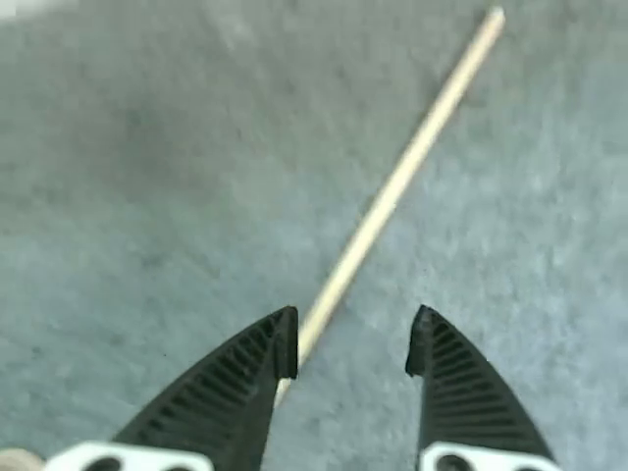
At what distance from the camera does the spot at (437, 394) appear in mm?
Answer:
91 millimetres
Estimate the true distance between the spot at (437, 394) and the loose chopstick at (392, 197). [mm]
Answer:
85 millimetres
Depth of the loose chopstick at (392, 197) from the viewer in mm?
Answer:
162 millimetres
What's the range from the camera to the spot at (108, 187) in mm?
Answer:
191 millimetres
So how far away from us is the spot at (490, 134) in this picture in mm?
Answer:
159 millimetres
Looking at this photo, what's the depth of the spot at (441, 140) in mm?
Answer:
162 millimetres
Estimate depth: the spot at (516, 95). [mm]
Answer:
159 millimetres
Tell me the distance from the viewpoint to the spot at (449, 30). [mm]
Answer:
169 millimetres
